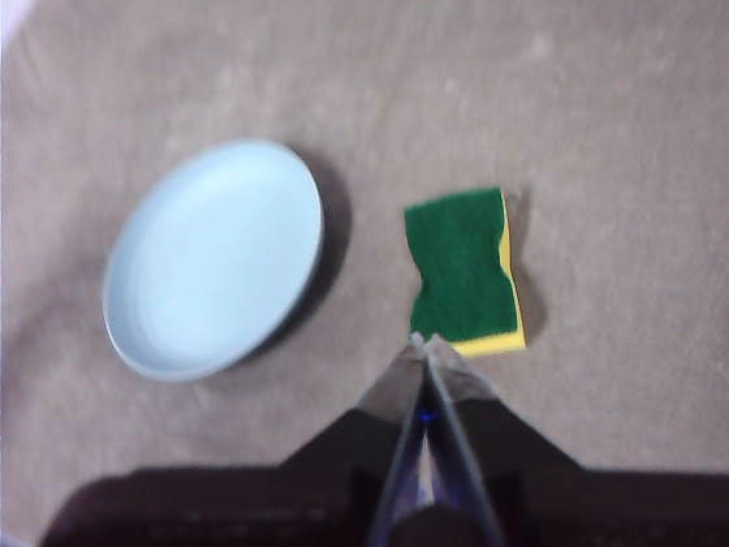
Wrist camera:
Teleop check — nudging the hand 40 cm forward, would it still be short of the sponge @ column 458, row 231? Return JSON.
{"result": false}
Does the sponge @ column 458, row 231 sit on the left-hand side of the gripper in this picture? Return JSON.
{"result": false}
